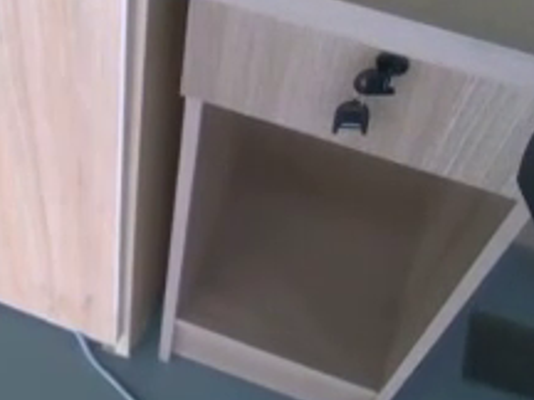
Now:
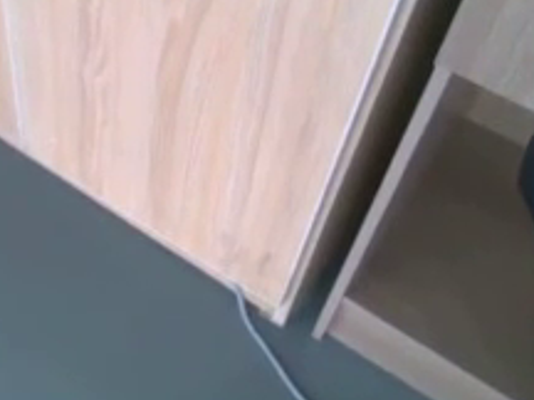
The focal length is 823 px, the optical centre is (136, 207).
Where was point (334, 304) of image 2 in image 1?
[170, 328]
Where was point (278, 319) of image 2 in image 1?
[121, 351]
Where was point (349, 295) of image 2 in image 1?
[181, 317]
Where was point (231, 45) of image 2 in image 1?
out of view
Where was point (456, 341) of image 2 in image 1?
[293, 339]
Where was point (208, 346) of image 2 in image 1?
[57, 395]
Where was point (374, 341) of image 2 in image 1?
[220, 353]
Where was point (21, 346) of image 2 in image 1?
out of view
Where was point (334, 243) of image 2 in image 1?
[153, 269]
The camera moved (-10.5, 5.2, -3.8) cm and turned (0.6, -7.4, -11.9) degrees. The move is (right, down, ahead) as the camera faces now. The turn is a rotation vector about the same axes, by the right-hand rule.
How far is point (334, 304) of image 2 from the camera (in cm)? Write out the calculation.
Match in image 1: (170, 328)
Lens distortion: small
Without the rotation = (170, 328) rotated by (-0.6, 7.4, 11.9) degrees = (250, 354)
Disparity in x = 250 − 334 = -84 px
Pixels from centre = 250 − 136 = 114 px
Depth = (focal length × move right − pixels from centre × move ahead) ÷ disparity = (823 × (-10.5) − 114 × (-3.8)) ÷ (-84) = (-8641.5 − (-433.2)) ÷ (-84) = -8208.3 ÷ (-84) = 97.7 cm
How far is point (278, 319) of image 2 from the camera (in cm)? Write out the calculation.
Match in image 1: (121, 351)
Lens distortion: small
Without the rotation = (121, 351) rotated by (-0.6, 7.4, 11.9) degrees = (196, 365)
Disparity in x = 196 − 278 = -82 px
Pixels from centre = 196 − 136 = 60 px
Depth = (focal length × move right − pixels from centre × move ahead) ÷ disparity = (823 × (-10.5) − 60 × (-3.8)) ÷ (-82) = (-8641.5 − (-228)) ÷ (-82) = -8413.5 ÷ (-82) = 102.6 cm
